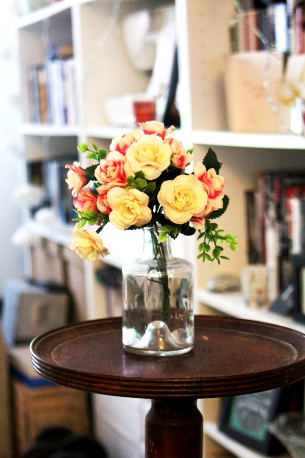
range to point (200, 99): 1.65 m
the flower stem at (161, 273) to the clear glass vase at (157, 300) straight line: 0.03 m
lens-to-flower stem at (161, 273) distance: 1.24 m
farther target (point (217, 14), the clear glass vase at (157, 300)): point (217, 14)
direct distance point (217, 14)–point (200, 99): 0.13 m
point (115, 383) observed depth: 1.16 m
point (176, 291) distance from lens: 1.24 m
